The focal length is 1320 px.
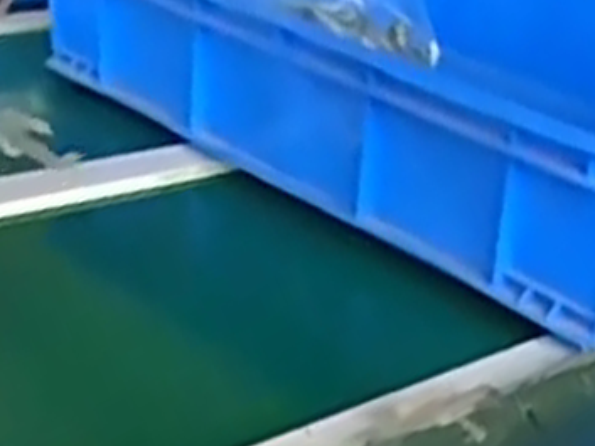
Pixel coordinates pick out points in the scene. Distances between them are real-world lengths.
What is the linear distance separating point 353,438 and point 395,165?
24.0 cm

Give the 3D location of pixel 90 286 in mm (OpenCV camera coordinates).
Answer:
(-172, 54, 1119)

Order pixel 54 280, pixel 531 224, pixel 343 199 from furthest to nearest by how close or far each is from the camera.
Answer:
pixel 54 280 → pixel 343 199 → pixel 531 224

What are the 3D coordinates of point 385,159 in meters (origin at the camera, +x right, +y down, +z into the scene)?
(0.054, -0.039, 0.808)

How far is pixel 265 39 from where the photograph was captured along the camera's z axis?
2.848 feet

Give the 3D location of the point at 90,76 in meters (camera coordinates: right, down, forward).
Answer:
(-0.161, -0.114, 1.050)

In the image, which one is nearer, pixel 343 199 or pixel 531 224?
pixel 531 224

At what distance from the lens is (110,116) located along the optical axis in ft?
3.502

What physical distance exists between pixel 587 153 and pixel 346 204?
0.206 meters

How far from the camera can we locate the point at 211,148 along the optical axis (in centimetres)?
94.4

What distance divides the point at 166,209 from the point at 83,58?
0.140 m

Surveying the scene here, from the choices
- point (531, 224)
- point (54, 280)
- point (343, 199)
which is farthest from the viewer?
point (54, 280)

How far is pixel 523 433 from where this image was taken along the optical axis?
2.081 feet

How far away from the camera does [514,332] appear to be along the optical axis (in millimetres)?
755

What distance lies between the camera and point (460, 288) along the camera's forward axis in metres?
0.782

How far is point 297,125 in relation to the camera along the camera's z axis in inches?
34.37

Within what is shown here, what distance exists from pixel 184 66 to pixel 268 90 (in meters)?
0.101

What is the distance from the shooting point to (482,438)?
627mm

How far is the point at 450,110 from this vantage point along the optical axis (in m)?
0.749

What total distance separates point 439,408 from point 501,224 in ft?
0.489

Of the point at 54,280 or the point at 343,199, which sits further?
the point at 54,280

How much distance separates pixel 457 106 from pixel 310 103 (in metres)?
0.136

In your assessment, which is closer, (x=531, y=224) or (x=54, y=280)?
(x=531, y=224)
